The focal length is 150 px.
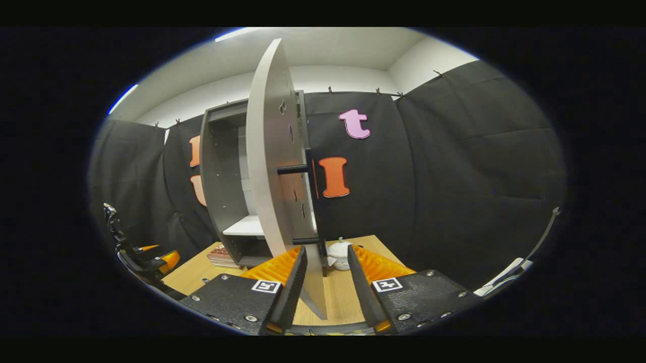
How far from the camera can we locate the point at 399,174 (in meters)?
1.012

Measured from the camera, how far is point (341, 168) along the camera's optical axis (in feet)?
3.283

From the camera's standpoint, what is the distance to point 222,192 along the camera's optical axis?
0.546 meters

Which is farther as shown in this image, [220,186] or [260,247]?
[260,247]

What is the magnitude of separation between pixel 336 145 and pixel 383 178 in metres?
0.416

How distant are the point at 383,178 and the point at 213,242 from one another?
148.1 cm

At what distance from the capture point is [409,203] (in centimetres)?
105.1

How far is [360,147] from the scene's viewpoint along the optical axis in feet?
3.213

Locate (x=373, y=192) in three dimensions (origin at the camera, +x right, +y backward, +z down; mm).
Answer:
(353, -1037, -6)

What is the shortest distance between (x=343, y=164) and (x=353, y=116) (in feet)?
1.341

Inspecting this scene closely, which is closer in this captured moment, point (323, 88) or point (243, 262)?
point (243, 262)

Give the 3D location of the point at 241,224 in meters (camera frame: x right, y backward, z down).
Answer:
(-0.385, -0.628, 0.163)

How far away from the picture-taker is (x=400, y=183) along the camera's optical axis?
40.28 inches

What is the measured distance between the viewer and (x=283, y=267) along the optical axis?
10.2 centimetres

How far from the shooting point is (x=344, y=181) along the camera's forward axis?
102.5 centimetres

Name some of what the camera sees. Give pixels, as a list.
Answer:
- door (272, 166)

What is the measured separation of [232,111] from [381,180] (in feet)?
3.291

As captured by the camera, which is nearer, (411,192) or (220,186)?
(220,186)
